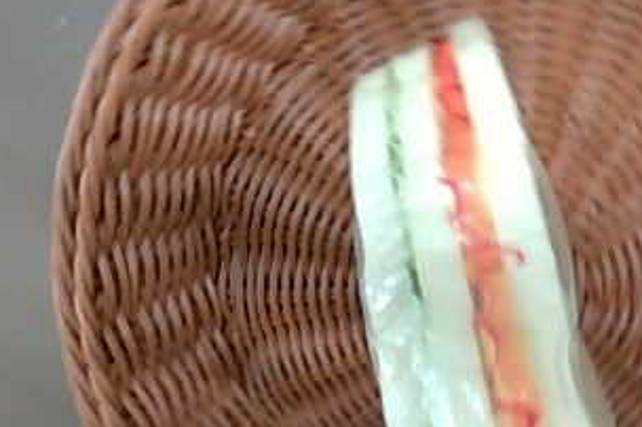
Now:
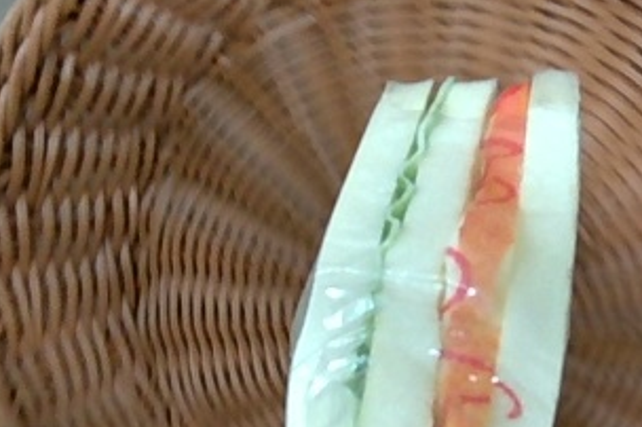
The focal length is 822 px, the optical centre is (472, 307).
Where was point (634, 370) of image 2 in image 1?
out of view
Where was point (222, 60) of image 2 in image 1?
[248, 132]
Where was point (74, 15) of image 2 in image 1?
[117, 135]
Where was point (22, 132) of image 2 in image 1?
[103, 254]
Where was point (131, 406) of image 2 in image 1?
out of view
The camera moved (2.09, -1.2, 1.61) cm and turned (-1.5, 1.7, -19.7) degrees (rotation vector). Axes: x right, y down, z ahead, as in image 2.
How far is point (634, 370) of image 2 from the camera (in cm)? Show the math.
In image 1: out of view, so can't triangulate
Depth by eye ≈ 27.1 cm
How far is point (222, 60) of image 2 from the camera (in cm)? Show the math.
In image 1: (248, 132)
Lens distortion: small
Corrected for the turn = (248, 132) rotated by (1.5, -1.7, 19.7) degrees = (298, 38)
Shift in x = 298 - 222 = 76 px
Pixels from centre = 298 - 472 = -174 px
Depth = (focal length * move right - pixels from centre * move ahead) / shift = (822 * 2.09 - (-174) * 1.61) / 76 = (1717.98 - (-280.14)) / 76 = 1998.12 / 76 = 26.3 cm
